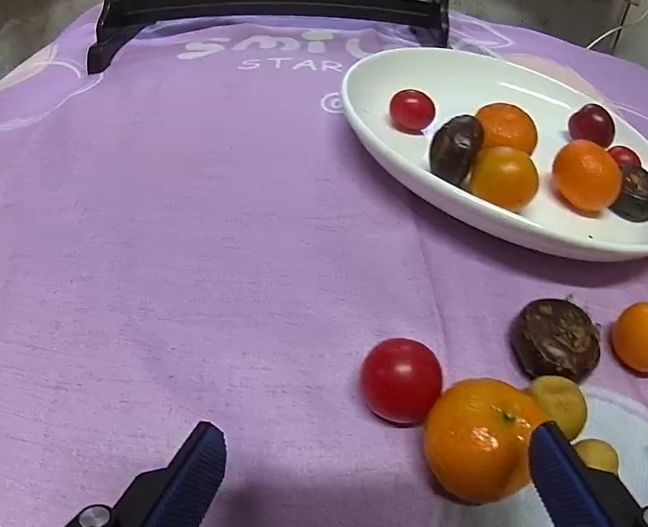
the spot at pixel (x=16, y=351) depth (from camera)	16 cm
measured depth of the spot at pixel (x=517, y=380)	17 cm
Euclidean distance the spot at pixel (x=166, y=379) to the spot at pixel (x=136, y=114)	22 cm
deeper of the spot at pixel (x=136, y=114) and the spot at pixel (x=166, y=379)	The spot at pixel (x=136, y=114)
more remote of the spot at pixel (x=646, y=26) and the spot at pixel (x=294, y=214)	The spot at pixel (x=646, y=26)
depth of the spot at pixel (x=412, y=437)	15 cm
estimated 3D distance, the spot at pixel (x=294, y=214) to the spot at pixel (x=646, y=26)	126 cm
